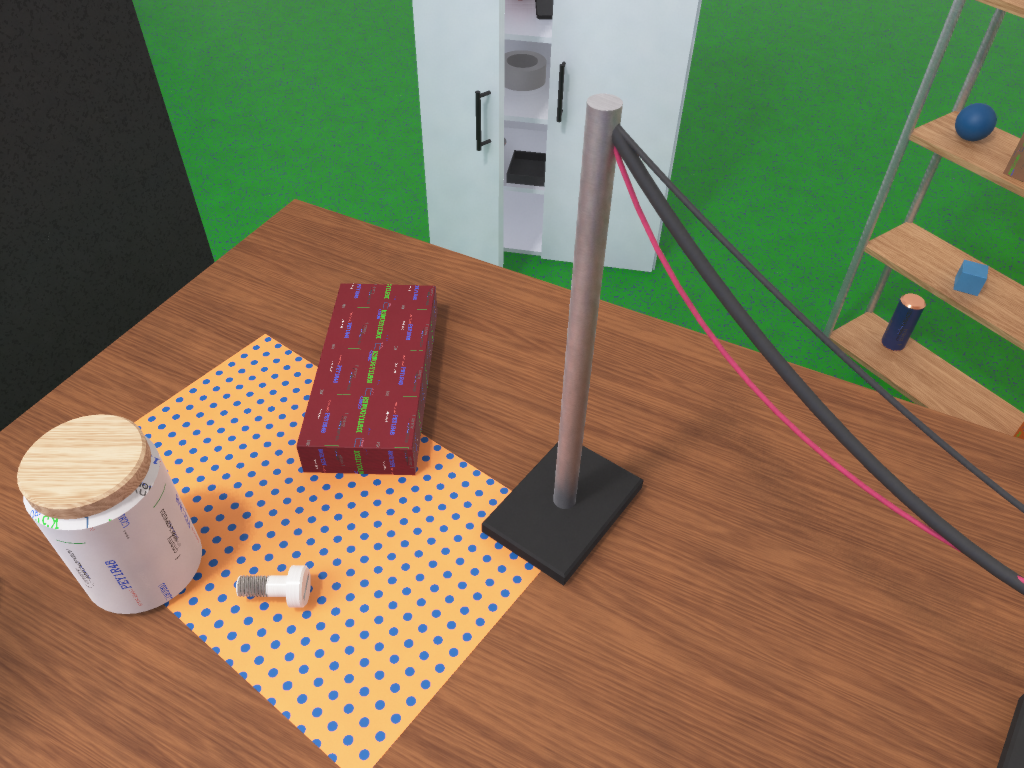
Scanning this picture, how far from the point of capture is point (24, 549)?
633mm

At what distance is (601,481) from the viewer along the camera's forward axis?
0.667 meters

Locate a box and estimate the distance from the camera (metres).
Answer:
(371,382), 0.713 metres

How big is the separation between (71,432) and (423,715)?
0.304m

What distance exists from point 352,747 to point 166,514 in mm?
202

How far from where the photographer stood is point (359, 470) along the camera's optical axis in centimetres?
68.3

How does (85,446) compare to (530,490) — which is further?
(530,490)

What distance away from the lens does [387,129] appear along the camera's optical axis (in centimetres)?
255.6

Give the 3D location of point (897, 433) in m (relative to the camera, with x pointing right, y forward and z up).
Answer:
(0.348, 0.728, -0.045)

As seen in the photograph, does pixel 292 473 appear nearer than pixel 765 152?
Yes

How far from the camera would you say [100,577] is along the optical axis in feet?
1.810

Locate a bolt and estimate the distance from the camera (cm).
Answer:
(278, 586), 58.8 cm

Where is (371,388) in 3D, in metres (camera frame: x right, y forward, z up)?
(-0.123, 0.708, -0.004)

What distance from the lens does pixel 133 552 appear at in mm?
545

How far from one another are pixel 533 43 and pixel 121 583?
1.777m

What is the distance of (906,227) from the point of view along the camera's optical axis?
175.1cm

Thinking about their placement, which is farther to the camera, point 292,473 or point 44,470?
point 292,473

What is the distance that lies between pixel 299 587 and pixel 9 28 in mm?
640

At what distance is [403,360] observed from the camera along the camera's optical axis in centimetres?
73.2
